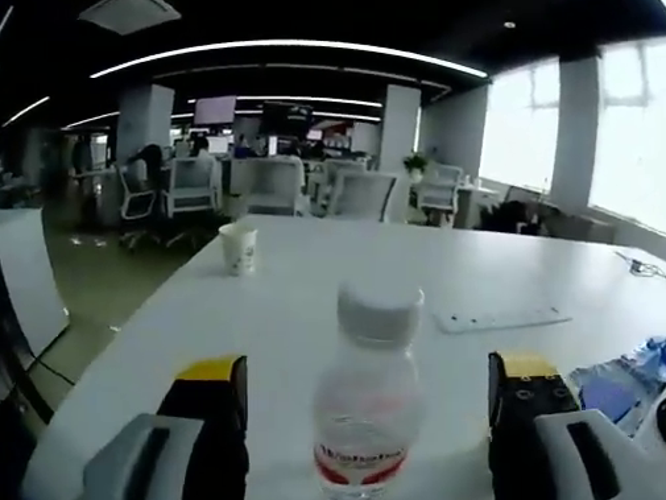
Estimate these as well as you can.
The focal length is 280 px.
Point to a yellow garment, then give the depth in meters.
I don't see any yellow garment in this image.
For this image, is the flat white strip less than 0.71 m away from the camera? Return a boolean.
True
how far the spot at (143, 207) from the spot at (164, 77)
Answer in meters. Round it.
4.1 m
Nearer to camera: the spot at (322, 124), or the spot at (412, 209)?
The spot at (412, 209)
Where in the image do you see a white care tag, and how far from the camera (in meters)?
I can't spot any white care tag.
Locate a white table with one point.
(305, 310)
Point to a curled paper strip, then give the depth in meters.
The camera can't see the curled paper strip from here.
